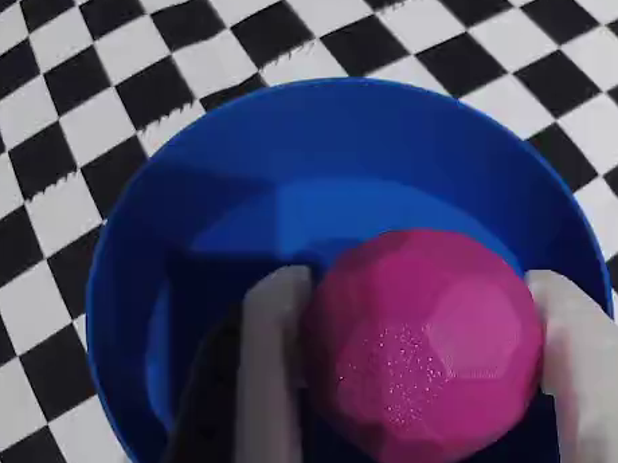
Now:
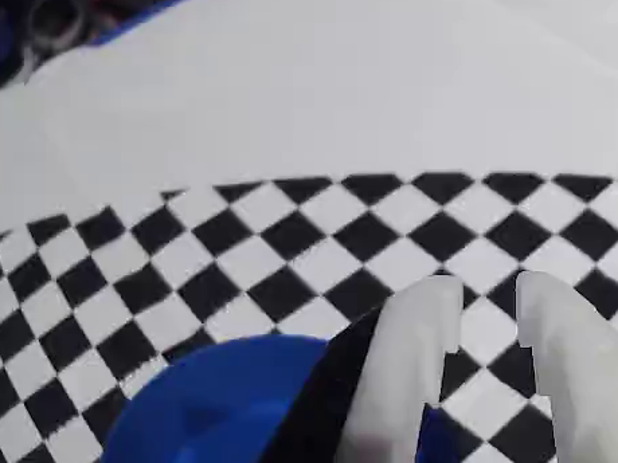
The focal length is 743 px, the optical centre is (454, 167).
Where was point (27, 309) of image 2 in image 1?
[36, 39]
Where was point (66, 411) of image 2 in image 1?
[62, 166]
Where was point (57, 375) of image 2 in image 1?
[59, 119]
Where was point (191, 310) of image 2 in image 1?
[246, 53]
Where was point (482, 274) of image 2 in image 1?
[600, 67]
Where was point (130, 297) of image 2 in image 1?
[171, 32]
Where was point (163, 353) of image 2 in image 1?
[201, 100]
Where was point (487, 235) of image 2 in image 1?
[606, 27]
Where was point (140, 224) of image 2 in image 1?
out of view
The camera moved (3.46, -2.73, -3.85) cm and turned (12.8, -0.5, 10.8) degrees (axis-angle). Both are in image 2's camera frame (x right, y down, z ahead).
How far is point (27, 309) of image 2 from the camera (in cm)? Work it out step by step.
Match in image 1: (36, 39)
Lens distortion: too large to triangulate
Estimated depth ≈ 24.2 cm
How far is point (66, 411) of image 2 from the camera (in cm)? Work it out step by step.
Match in image 1: (62, 166)
Lens distortion: too large to triangulate
Estimated depth ≈ 21.4 cm
